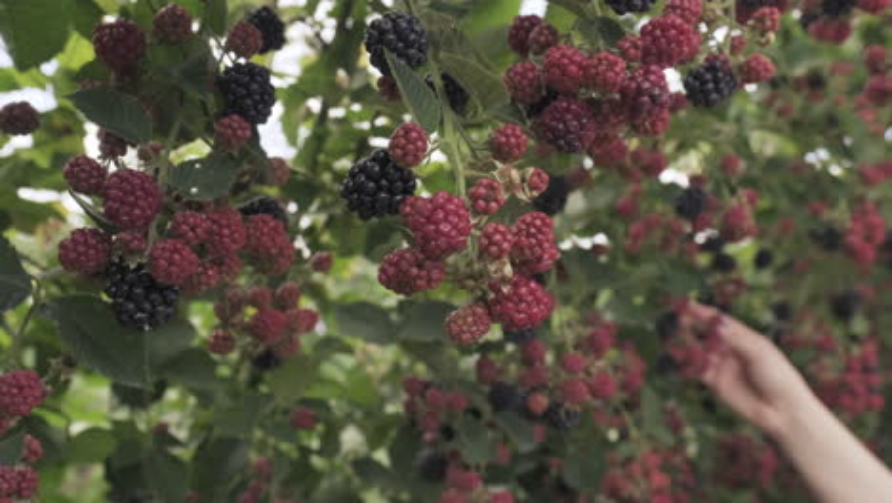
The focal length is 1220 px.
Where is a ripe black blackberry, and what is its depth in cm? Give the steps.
Pixel: (378, 185)
Edges: (345, 199), (412, 174)
Size in pixels = √((412 - 345)² + (199 - 174)²) = 72 px
Real size ≈ 2.4 cm
Distance from the camera = focal length × real size / size in pixels = 1220 × 2.4 / 72 = 40.7 cm
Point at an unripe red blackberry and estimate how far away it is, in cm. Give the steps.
Pixel: (437, 223)
Edges: (406, 201), (466, 244)
Size in pixels = √((466 - 406)² + (244 - 201)²) = 74 px
Real size ≈ 2.3 cm
Distance from the camera = focal length × real size / size in pixels = 1220 × 2.3 / 74 = 37.9 cm
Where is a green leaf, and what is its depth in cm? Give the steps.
Pixel: (101, 340)
Edges: (56, 300), (147, 380)
Size in pixels = √((147 - 56)² + (380 - 300)²) = 121 px
Real size ≈ 4.4 cm
Distance from the camera = focal length × real size / size in pixels = 1220 × 4.4 / 121 = 44.4 cm
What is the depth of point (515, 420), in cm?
60.8
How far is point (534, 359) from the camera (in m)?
0.592
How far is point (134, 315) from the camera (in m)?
0.417
